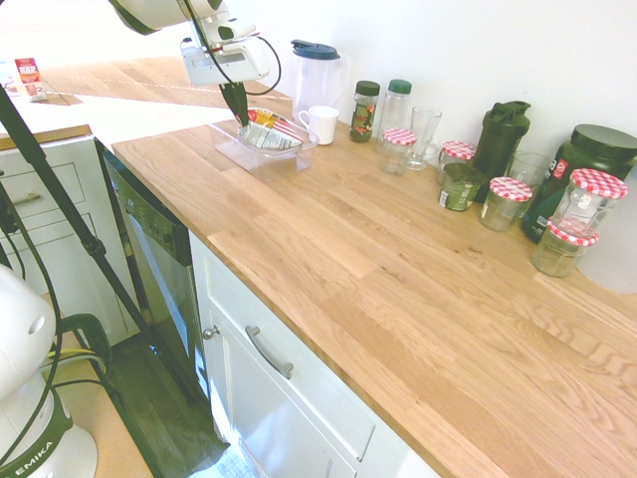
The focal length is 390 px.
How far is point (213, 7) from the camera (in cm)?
64.5
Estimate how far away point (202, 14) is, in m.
0.66
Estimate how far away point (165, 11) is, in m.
0.63
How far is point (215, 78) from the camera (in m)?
0.81
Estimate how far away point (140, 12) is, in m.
0.62
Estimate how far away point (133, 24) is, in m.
0.64
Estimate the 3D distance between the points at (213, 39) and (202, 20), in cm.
3.5
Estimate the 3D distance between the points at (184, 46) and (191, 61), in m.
0.04
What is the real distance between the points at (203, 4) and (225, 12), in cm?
10.4
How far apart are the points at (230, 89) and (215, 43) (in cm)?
9.3
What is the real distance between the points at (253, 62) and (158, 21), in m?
0.17
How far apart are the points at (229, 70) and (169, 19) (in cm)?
15.3
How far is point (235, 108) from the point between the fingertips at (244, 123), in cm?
4.2
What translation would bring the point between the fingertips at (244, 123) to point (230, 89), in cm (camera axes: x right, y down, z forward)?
-1.9, -5.7, -5.5
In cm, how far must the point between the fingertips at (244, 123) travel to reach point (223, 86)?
9.0
